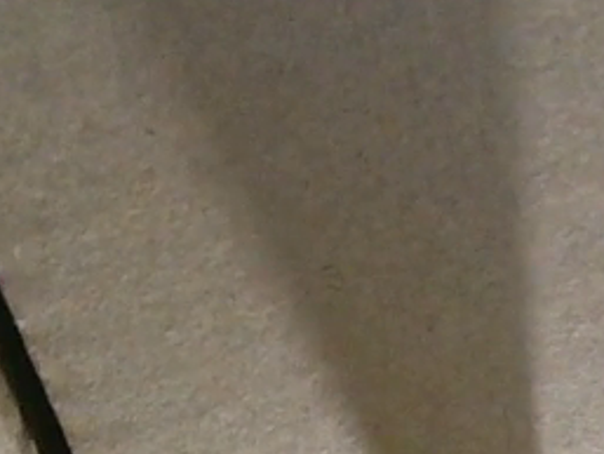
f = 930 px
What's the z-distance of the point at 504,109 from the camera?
6.9 cm
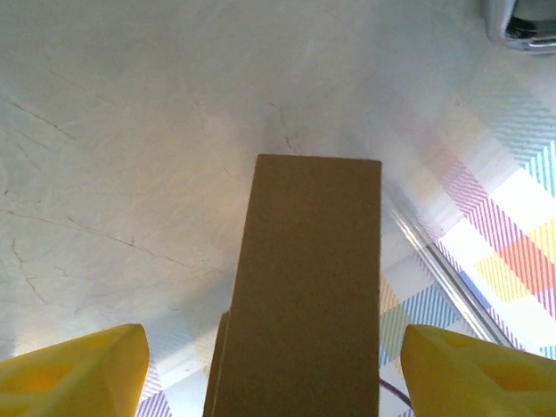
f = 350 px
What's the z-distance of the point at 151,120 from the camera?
9.9 cm
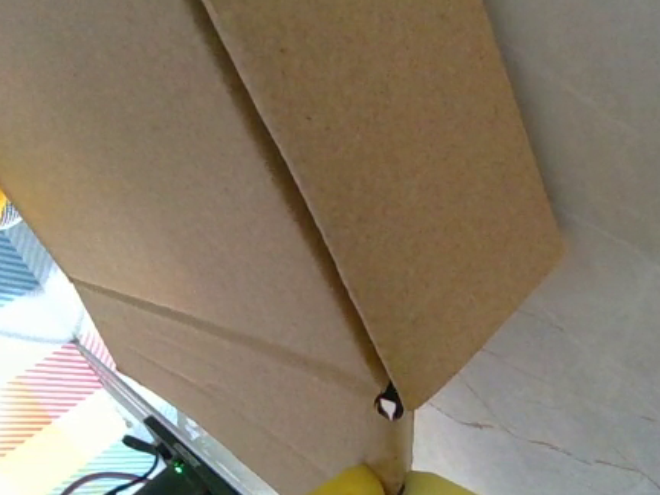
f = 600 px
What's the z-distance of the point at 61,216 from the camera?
17.2 cm
